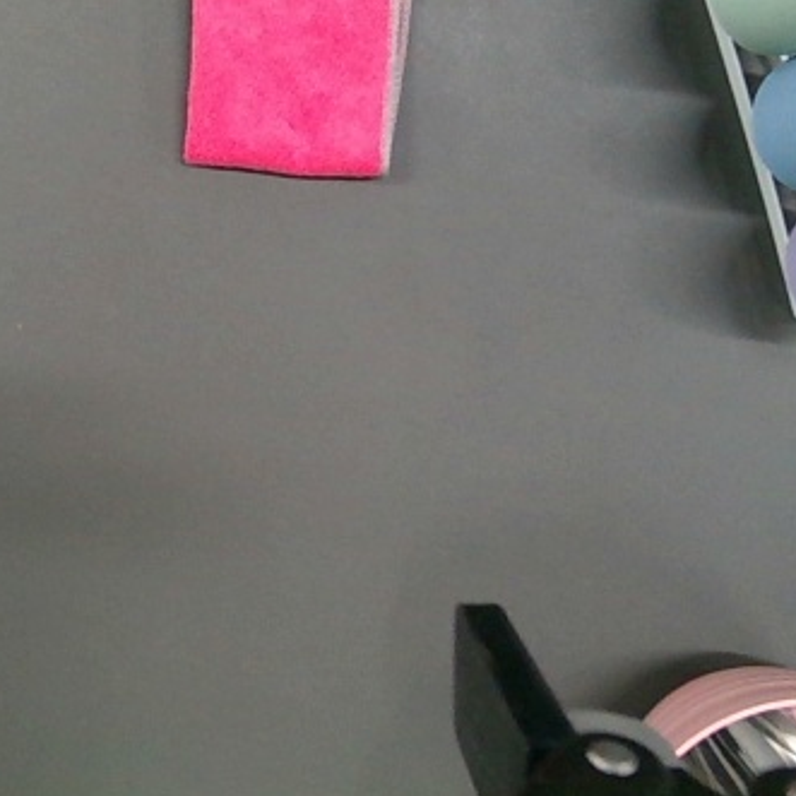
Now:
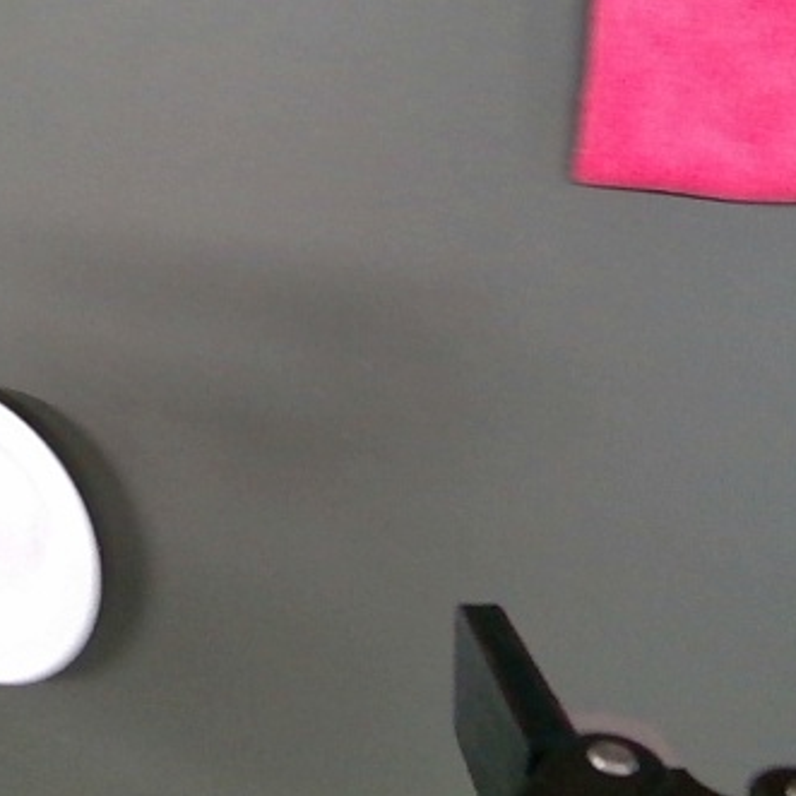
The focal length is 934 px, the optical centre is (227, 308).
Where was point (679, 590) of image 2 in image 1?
[280, 491]
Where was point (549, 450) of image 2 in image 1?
[175, 387]
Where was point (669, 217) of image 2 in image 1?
[255, 191]
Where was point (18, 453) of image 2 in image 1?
out of view
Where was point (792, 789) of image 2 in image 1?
on the gripper
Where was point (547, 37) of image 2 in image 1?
[158, 48]
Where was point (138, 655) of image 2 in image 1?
out of view
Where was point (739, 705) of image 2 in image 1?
[328, 579]
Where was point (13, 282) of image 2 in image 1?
out of view
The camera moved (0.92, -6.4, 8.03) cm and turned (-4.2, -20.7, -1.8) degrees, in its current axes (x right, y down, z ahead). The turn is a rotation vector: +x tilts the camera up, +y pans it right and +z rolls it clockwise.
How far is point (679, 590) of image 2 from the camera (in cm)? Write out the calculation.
Match in image 1: (280, 491)
Lens distortion: small
With the camera's turn undone = (280, 491) rotated by (4.2, 20.7, 1.8) degrees = (633, 441)
Parallax in y = 441 - 590 = -149 px
Pixels from centre = 441 - 308 = 133 px
Depth = (focal length · move down - pixels from centre · move ahead) / parallax = (934 · (-6.4) - 133 · 8.03) / (-149) = (-5977.6 - 1067.99) / (-149) = -7045.59 / (-149) = 47.3 cm
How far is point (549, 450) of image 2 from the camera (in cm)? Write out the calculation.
Match in image 1: (175, 387)
Lens distortion: small
With the camera's turn undone = (175, 387) rotated by (4.2, 20.7, 1.8) degrees = (520, 323)
Parallax in y = 323 - 450 = -127 px
Pixels from centre = 323 - 308 = 15 px
Depth = (focal length · move down - pixels from centre · move ahead) / parallax = (934 · (-6.4) - 15 · 8.03) / (-127) = (-5977.6 - 120.45) / (-127) = -6098.05 / (-127) = 48.0 cm
